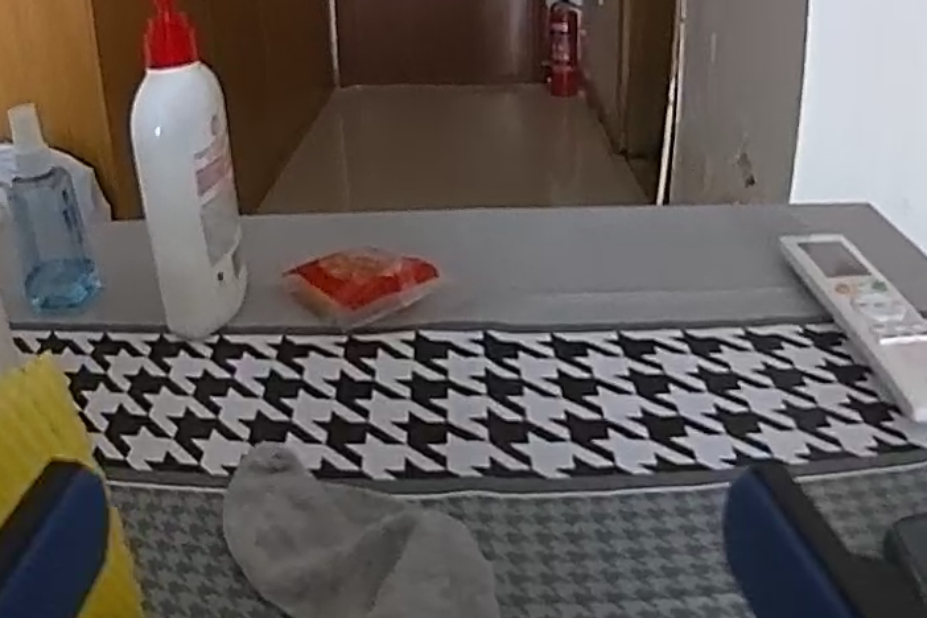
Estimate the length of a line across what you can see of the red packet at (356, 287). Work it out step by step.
True size ≈ 8.7 cm
Edges: (290, 295), (439, 278)
Size in pixels = √((439 - 290)² + (295 - 278)²) = 150 px
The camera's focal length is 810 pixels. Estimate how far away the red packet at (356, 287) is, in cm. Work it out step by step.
Depth = focal length · true size / size in pixels = 810 · 8.7 / 150 = 47.0 cm
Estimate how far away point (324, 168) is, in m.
2.89
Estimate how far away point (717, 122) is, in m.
1.74
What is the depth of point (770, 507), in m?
0.10
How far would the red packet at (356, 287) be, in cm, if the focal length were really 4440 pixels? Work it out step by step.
Depth = focal length · true size / size in pixels = 4440 · 8.7 / 150 = 257.5 cm
